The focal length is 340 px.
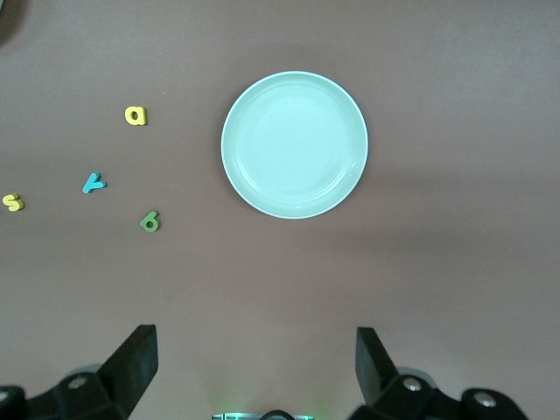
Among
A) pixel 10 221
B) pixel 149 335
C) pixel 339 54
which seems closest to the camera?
pixel 149 335

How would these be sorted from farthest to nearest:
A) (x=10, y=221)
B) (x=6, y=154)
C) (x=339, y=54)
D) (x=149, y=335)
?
(x=10, y=221) → (x=6, y=154) → (x=339, y=54) → (x=149, y=335)

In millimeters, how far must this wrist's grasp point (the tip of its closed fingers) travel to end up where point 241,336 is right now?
454

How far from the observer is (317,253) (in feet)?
1.75

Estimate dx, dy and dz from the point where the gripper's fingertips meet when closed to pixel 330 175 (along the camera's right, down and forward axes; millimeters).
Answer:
(80, -111, 325)

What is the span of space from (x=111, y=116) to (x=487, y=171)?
1.783 ft

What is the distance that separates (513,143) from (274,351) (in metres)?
0.50

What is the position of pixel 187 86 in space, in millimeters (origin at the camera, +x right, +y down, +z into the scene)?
(-127, -169, 454)

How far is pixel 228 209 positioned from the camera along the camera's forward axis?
0.51 meters

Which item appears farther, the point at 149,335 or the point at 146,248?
the point at 146,248

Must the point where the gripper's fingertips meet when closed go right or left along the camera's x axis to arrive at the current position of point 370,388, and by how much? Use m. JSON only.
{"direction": "right", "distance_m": 0.044}

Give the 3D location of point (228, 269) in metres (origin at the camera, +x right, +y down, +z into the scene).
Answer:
(-0.085, 0.092, 0.542)

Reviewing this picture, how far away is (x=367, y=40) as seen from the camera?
0.44 meters

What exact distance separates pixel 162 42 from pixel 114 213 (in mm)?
256

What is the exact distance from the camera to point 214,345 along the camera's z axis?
59.2 centimetres

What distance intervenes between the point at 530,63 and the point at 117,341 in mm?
766

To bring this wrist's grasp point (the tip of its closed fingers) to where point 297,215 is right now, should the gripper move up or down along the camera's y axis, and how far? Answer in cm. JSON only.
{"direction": "up", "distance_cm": 5.3}

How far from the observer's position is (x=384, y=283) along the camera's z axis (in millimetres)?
550

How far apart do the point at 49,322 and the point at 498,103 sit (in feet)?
2.57

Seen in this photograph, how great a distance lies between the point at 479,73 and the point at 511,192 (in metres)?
0.18

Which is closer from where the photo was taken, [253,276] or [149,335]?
[149,335]

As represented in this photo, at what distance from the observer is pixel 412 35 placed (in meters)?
0.44

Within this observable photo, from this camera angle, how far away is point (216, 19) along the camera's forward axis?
0.43 metres

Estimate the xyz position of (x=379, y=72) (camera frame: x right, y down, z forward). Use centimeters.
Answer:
(13.0, -18.6, 45.0)

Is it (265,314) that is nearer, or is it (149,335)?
(149,335)

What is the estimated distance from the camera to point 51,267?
21.29 inches

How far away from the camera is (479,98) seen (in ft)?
1.51
